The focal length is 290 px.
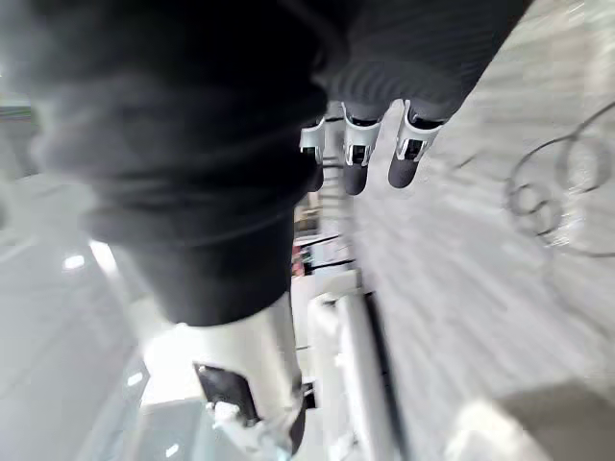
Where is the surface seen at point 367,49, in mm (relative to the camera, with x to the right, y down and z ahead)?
(15, -43, 65)

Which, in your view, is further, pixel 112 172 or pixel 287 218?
pixel 287 218

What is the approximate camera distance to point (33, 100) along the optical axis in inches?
1.96

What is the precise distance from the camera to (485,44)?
0.068m

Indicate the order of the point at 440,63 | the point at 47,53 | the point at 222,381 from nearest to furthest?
the point at 47,53 < the point at 440,63 < the point at 222,381

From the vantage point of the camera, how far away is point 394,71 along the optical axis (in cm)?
7.3

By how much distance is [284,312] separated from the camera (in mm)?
98

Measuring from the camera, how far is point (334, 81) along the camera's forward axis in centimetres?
7.5

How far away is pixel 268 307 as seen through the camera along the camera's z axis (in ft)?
0.304

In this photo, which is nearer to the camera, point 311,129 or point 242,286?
point 242,286

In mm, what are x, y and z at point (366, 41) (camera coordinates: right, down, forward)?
(14, -44, 64)

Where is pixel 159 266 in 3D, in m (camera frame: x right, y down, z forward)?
(-0.036, 0.006, 0.074)

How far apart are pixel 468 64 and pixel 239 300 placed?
87mm

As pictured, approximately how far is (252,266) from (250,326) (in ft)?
0.077

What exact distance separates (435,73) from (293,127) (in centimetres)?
4.3

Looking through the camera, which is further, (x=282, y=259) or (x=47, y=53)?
(x=282, y=259)

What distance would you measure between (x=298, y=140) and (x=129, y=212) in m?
0.041

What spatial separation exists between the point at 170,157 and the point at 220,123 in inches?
0.45

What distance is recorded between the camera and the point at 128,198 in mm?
61

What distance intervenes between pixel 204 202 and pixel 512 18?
0.254ft

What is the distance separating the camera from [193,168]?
57 mm

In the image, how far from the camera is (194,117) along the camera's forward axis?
51 mm

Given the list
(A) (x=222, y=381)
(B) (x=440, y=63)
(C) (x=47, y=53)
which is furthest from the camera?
(A) (x=222, y=381)
